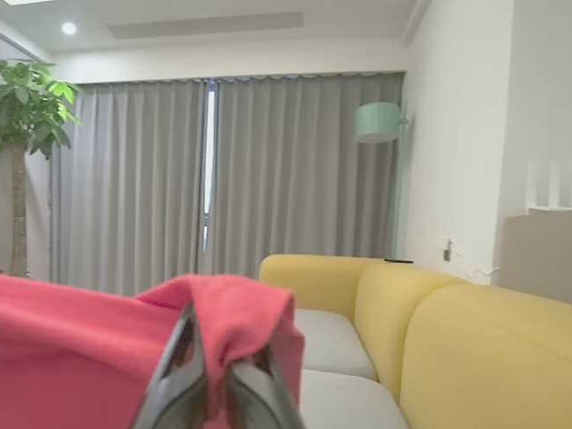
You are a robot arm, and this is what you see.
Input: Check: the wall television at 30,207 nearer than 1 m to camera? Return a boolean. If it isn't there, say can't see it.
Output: can't see it
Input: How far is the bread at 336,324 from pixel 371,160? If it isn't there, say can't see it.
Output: can't see it
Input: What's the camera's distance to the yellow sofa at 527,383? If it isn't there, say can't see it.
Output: 0.63 m.
